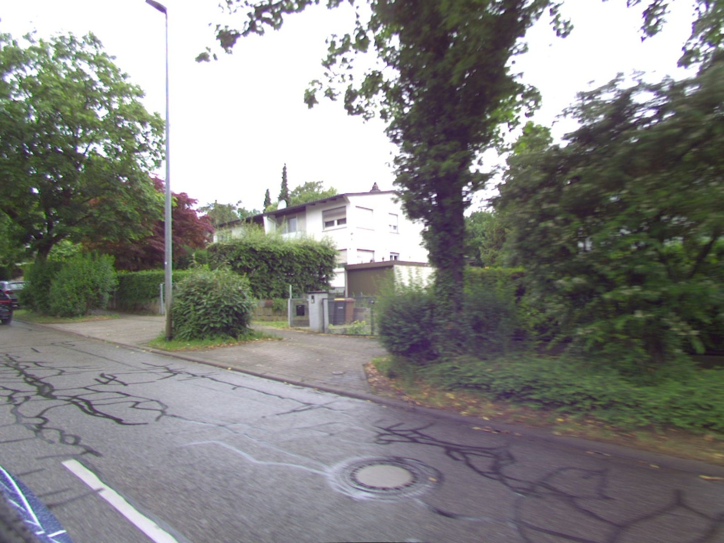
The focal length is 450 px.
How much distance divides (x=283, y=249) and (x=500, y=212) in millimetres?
12318

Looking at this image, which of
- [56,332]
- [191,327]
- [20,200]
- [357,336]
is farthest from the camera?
[20,200]

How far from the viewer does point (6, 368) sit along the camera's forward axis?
8273mm

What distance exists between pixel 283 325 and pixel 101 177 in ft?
40.8

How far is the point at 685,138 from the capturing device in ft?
14.6

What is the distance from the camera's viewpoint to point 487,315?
254 inches

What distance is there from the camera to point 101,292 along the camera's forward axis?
1920 centimetres

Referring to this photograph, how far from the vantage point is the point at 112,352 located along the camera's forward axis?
36.2 ft

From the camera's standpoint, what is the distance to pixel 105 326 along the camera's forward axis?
17.1 metres

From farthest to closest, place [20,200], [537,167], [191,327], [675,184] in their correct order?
[20,200] → [191,327] → [537,167] → [675,184]

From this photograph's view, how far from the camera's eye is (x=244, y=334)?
1229 cm

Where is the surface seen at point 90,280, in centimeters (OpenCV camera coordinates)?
(-1109, 34, 1889)

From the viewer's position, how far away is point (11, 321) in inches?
638

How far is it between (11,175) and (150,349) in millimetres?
10328

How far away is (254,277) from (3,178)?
9730mm

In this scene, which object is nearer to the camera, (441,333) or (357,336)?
(441,333)

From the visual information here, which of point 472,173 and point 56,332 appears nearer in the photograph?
point 472,173

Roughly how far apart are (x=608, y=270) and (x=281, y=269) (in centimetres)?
1484

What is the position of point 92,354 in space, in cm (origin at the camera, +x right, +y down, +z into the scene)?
(-608, 184, 1044)

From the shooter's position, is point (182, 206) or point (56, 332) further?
point (182, 206)

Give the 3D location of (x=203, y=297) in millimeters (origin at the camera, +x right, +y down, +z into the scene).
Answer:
(-4063, 649, 11780)

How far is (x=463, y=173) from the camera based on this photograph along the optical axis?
21.9 ft

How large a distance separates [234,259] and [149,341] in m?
5.08
